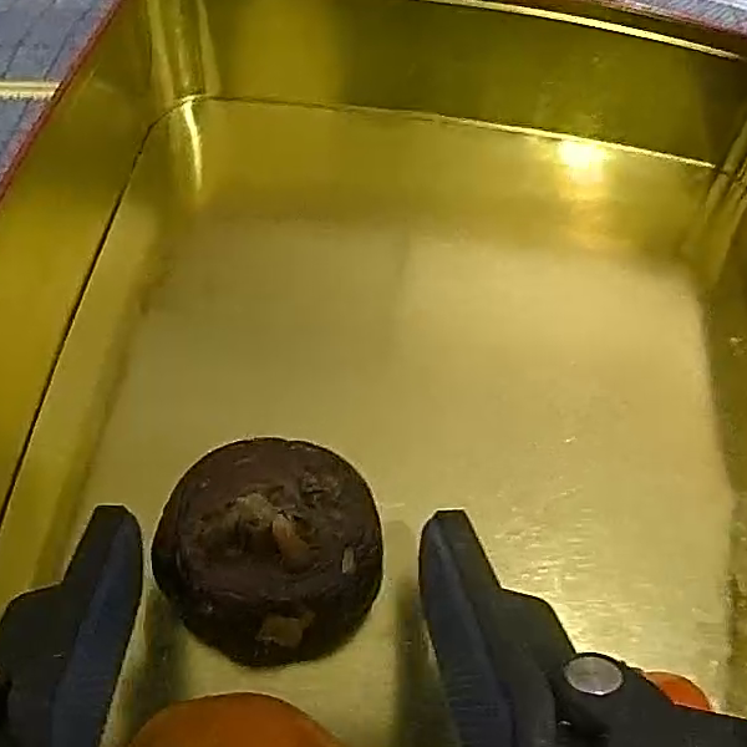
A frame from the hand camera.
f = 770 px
<question>Should the camera pan left to bring the tin at (72, 179) to the centre of the shot?</question>
<answer>Yes</answer>
<question>Is the right half of the image free of the part of the tin at (72, 179)?</question>
<answer>Yes</answer>
